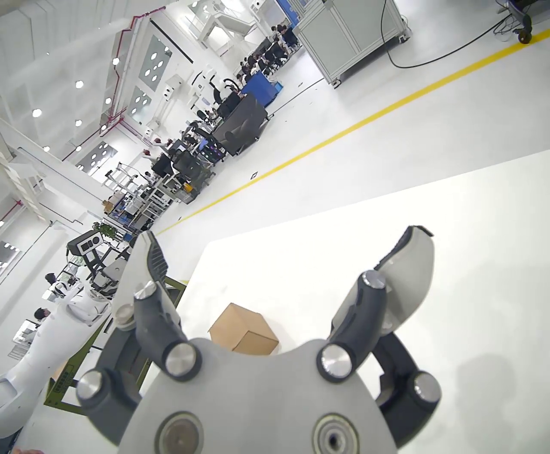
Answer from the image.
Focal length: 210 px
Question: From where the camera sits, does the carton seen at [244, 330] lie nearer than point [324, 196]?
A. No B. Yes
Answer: B.

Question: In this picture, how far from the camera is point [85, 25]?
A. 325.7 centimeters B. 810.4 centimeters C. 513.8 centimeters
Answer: A.

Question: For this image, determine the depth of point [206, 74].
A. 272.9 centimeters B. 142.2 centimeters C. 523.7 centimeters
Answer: A.

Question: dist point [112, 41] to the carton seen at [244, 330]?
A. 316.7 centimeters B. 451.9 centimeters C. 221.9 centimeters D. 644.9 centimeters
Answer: D.

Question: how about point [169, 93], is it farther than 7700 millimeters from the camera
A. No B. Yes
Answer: A.

